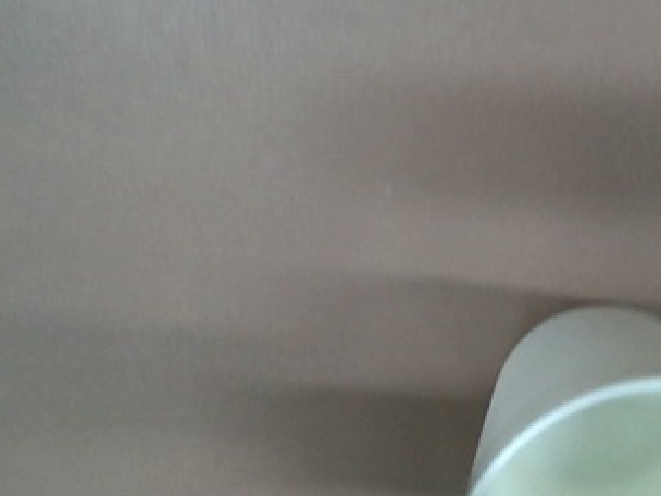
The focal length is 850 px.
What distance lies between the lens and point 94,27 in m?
0.22

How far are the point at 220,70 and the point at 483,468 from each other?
0.406 ft

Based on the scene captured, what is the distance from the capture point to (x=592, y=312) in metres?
0.21

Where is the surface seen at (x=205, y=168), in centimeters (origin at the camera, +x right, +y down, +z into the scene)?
(-3.2, -2.1, 22.7)

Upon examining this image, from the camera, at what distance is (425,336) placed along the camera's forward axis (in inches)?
8.99

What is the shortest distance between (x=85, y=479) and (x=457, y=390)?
0.11 metres

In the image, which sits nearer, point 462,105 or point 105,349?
point 462,105

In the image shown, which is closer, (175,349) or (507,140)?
(507,140)

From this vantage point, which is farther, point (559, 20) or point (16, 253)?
point (16, 253)

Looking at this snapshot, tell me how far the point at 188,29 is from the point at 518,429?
0.13 m

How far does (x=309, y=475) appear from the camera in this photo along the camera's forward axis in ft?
0.79

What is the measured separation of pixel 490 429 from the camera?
0.18 m

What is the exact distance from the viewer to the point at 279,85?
0.22m

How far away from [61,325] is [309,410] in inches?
2.80

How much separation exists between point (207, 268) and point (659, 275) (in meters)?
0.12

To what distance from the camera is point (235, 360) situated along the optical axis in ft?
0.78

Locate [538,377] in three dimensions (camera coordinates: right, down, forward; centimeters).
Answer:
(4.4, 2.7, 17.4)

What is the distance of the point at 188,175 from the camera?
0.23m

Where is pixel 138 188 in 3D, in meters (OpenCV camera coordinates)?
(-0.049, -0.016, 0.231)

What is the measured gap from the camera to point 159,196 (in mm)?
231
